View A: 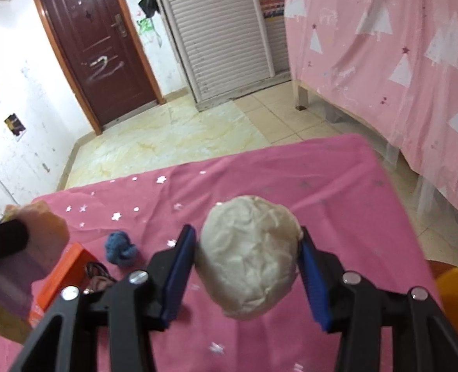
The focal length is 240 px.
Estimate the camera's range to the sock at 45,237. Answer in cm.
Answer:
Its depth is about 11.1 cm.
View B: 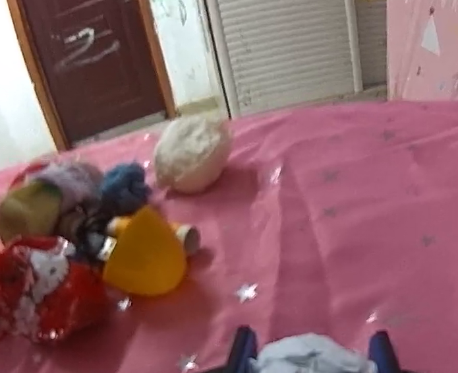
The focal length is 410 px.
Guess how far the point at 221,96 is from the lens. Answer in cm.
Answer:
That's 219.5 cm.
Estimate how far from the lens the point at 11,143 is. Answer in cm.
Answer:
259.0 cm from the camera.
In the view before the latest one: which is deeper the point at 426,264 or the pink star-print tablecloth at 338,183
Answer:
The pink star-print tablecloth at 338,183 sits farther back.
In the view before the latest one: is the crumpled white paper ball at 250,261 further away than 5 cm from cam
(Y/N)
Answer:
Y.
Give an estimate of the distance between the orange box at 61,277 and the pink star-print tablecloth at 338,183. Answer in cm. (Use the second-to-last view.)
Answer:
Around 29.6 cm.
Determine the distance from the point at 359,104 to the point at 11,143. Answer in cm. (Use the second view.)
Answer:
roughly 282.6 cm
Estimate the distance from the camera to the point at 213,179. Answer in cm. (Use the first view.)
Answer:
I'd estimate 26.3 cm.
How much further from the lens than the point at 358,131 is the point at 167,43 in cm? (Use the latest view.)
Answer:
Roughly 223.9 cm.
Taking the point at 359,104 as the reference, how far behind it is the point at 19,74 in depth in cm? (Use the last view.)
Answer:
213.3 cm farther.
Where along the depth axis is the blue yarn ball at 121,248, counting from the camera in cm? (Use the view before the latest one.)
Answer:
Approximately 19.9 cm.
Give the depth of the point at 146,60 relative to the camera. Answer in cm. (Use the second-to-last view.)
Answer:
That's 213.0 cm.
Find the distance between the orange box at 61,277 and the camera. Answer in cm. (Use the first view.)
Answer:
It's 19.1 cm away.
